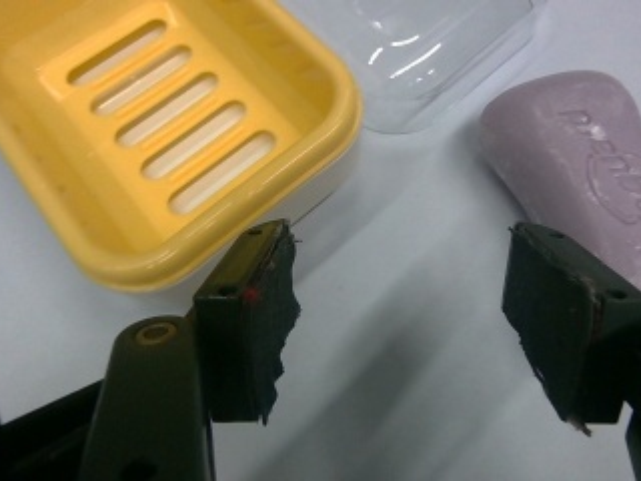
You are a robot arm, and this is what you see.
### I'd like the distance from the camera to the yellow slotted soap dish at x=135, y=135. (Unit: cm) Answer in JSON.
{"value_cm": 16}

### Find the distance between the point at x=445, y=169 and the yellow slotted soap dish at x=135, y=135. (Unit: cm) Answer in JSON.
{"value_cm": 11}

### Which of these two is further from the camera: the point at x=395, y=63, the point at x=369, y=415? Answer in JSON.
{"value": "point at x=395, y=63"}

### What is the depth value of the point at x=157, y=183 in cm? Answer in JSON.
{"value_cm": 15}

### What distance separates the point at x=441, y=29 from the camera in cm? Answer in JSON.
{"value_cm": 18}

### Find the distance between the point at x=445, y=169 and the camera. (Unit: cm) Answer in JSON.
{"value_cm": 16}

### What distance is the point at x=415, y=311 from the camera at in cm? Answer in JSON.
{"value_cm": 14}

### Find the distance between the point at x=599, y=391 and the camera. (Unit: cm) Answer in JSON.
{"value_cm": 7}

